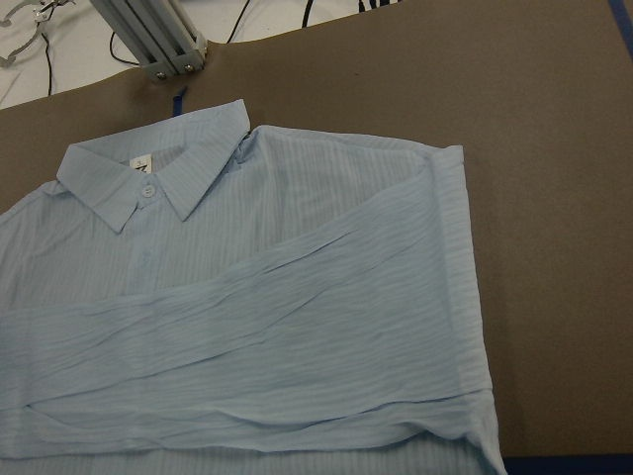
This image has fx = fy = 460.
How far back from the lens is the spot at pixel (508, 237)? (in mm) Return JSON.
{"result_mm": 312}
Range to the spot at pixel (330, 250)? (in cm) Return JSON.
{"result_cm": 34.6}
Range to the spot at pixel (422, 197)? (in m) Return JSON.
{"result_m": 0.335}
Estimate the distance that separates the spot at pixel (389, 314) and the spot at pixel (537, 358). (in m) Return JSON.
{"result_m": 0.093}
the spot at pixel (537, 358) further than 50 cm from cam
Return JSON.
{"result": false}
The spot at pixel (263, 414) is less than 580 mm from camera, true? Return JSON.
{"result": true}
